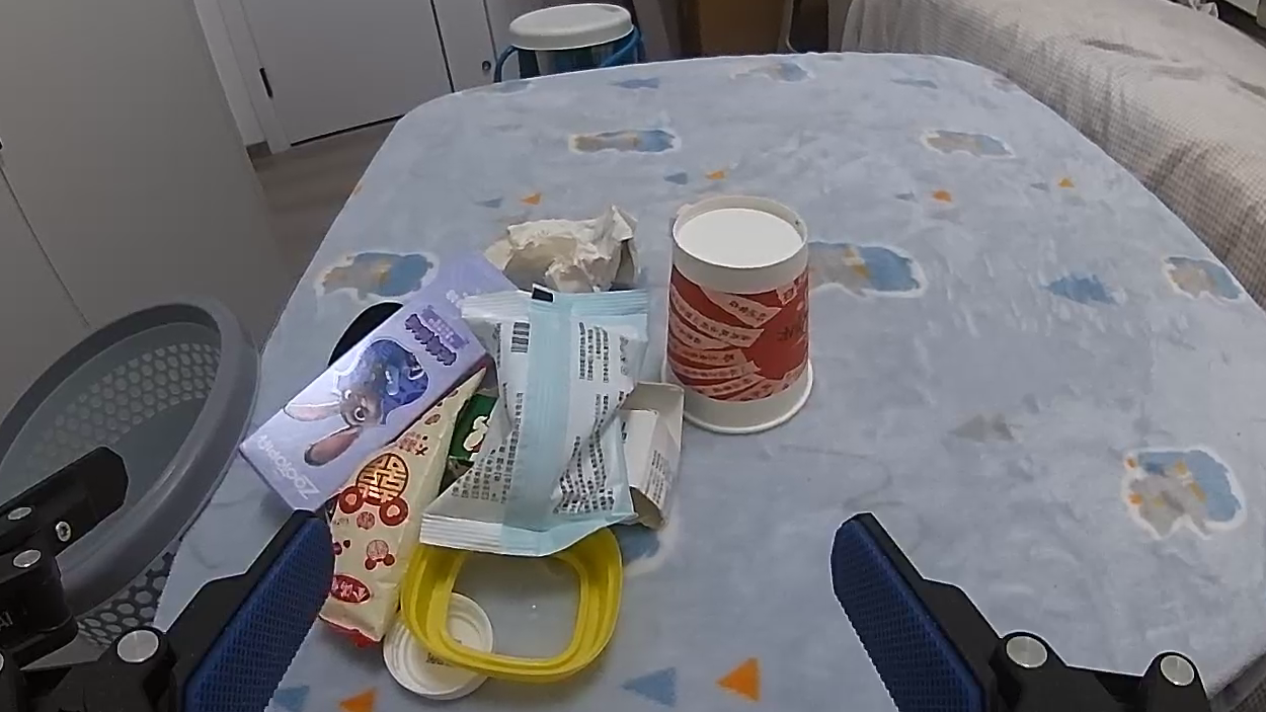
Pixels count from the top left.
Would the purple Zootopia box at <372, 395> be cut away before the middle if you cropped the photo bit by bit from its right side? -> No
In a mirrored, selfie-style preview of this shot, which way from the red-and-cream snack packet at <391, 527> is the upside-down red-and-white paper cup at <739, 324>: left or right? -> Left
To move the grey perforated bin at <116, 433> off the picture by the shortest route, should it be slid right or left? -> Left
